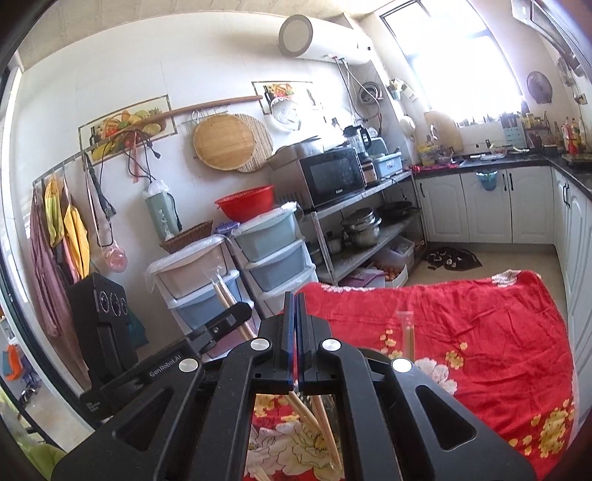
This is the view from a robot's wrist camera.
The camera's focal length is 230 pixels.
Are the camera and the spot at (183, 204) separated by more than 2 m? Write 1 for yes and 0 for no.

0

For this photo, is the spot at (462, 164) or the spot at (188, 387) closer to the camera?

spot at (188, 387)

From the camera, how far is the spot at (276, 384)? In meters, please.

0.067

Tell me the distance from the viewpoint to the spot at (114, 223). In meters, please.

0.884

